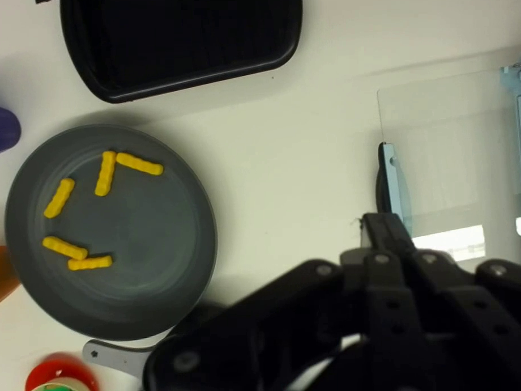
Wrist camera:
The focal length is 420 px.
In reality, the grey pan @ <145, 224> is 248 mm wide.
